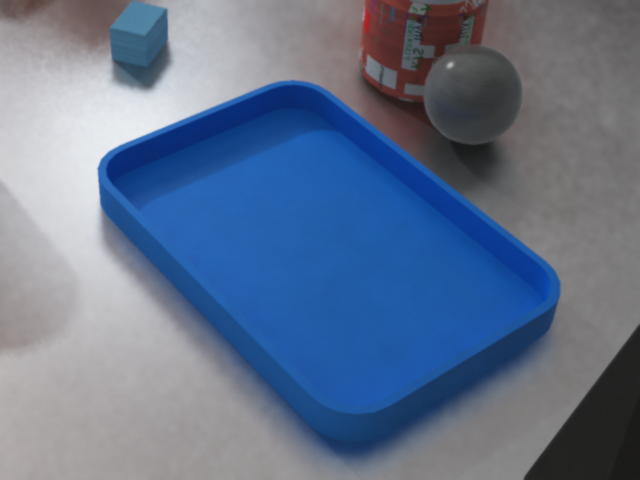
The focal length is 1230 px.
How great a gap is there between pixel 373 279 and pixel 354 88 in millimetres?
198

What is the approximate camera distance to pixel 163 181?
31.00 inches

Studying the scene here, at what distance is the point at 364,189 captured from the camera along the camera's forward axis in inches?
31.24

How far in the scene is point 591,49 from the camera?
36.84 inches

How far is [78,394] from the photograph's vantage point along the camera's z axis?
0.66 m

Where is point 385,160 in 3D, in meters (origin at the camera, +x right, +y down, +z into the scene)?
(0.043, -0.052, 0.806)

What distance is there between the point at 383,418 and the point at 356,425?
1.5cm

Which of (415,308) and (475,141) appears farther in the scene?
(475,141)

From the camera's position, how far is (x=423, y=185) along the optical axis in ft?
2.57

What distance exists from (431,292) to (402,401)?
0.338ft

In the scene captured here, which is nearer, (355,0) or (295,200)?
(295,200)

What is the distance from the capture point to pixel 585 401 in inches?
26.11

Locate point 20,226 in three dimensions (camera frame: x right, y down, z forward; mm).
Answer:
(-184, -8, 753)

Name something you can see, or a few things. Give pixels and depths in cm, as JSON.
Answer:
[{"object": "tray", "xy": [328, 255], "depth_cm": 74.6}]

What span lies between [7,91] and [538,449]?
444 millimetres

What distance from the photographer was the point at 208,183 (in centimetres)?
78.9

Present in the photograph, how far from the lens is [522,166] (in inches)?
32.51

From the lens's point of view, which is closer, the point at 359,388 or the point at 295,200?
the point at 359,388
